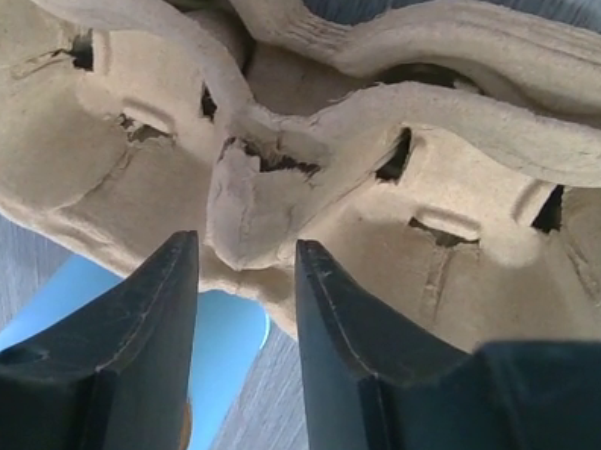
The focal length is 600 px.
Input: How far apart, point to point, are pixel 287,444 and pixel 163,258? Report lengths in cm.
Output: Best guess: 27.3cm.
Input: For pixel 568,284 and pixel 163,258, how much farther from the camera is the first? Report lengths in cm.
Output: It's 3.8cm farther away.
Input: What's the depth of pixel 459,11 in this frame? Report lengths in cm.
Output: Pixel 459,11 sits about 12.7cm away.
